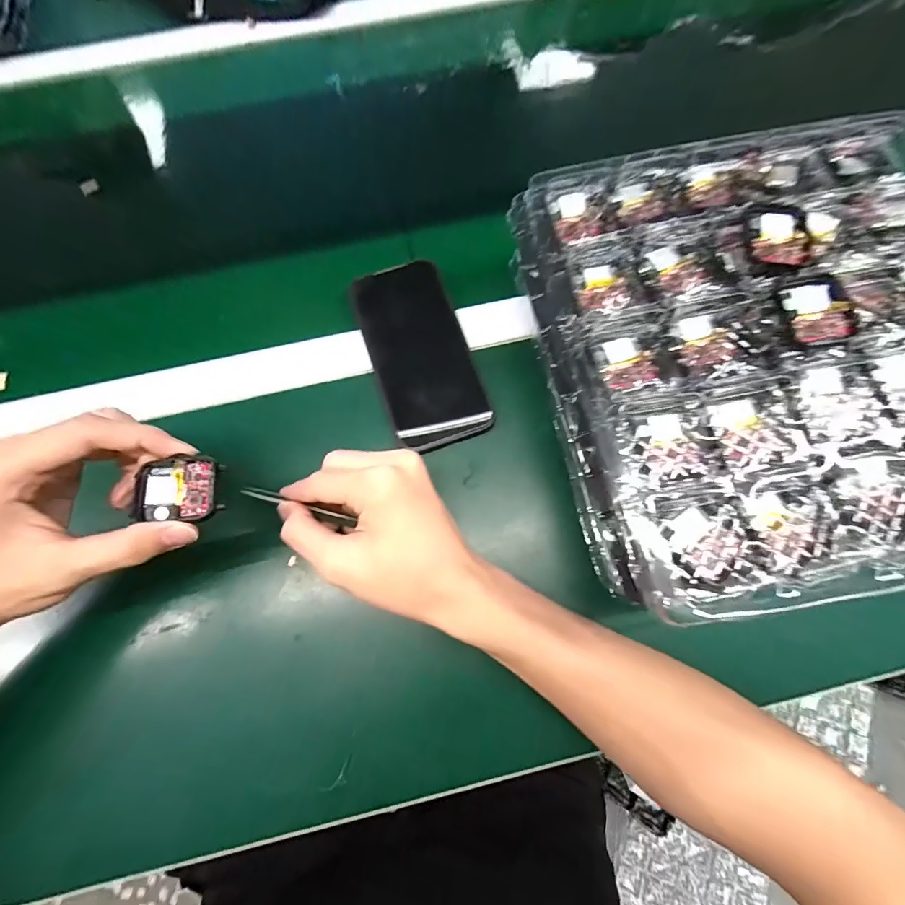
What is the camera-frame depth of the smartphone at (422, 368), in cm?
33.2
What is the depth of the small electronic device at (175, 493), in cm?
23.3
